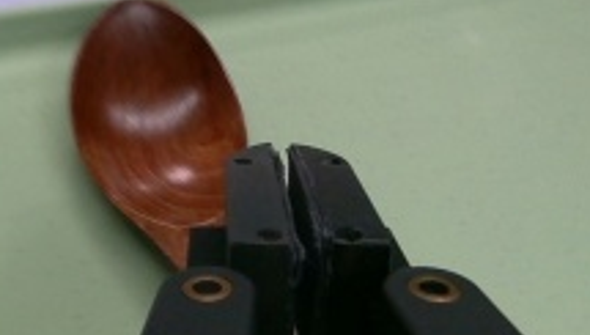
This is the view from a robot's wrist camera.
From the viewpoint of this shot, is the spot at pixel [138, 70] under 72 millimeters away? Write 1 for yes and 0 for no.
0

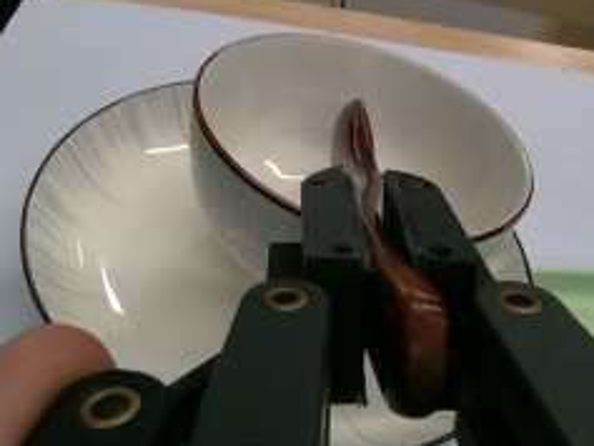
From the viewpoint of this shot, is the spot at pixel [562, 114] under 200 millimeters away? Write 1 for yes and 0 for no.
0

